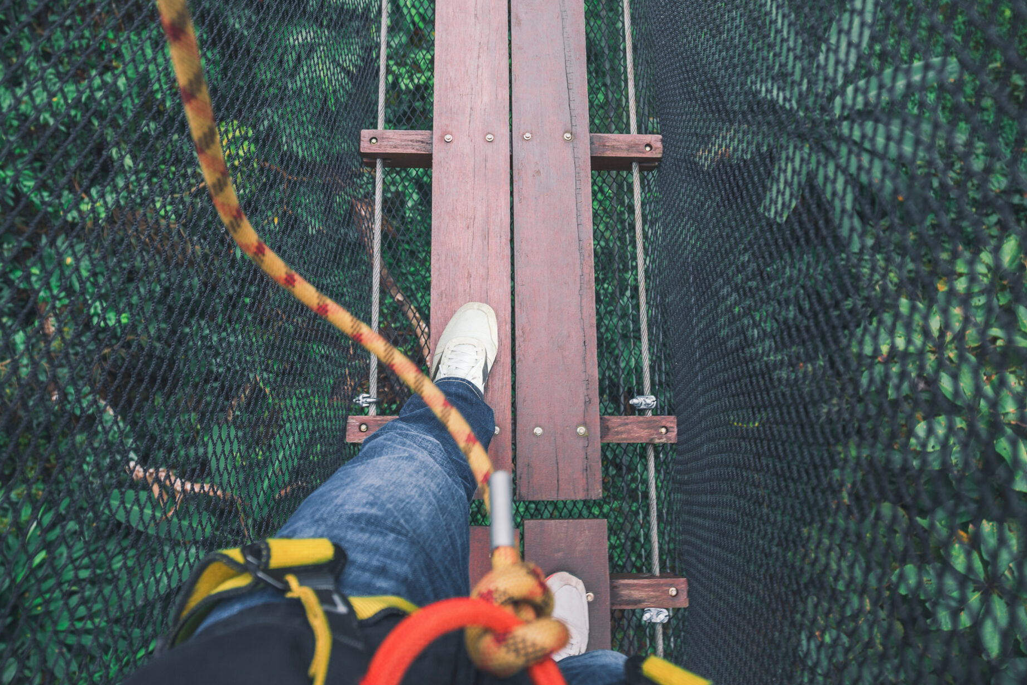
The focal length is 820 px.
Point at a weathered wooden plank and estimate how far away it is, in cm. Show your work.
Position in the image: (606, 429)
Edge pixels: (347, 427), (675, 429)
Apparent size = sqrt((675 - 347)^2 + (429 - 427)^2) = 328 px
Physical size ≈ 58.5 cm
Depth = focal length * physical size / apparent size = 820 * 58.5 / 328 = 146.2 cm
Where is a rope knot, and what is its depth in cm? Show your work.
Position in the image: (526, 607)
Edge pixels: (511, 675), (514, 550)
Apparent size = sqrt((514 - 511)^2 + (675 - 550)^2) = 125 px
Physical size ≈ 10.1 cm
Depth = focal length * physical size / apparent size = 820 * 10.1 / 125 = 66.3 cm
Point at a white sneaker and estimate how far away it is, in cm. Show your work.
Position in the image: (467, 345)
Edge pixels: (457, 376), (481, 302)
Apparent size = sqrt((481 - 457)^2 + (376 - 302)^2) = 78 px
Physical size ≈ 13.1 cm
Depth = focal length * physical size / apparent size = 820 * 13.1 / 78 = 137.7 cm
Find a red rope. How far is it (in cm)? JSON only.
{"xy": [450, 622], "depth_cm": 62.2}
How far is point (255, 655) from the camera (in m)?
0.635
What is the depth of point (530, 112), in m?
1.532
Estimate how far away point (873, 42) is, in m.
0.951
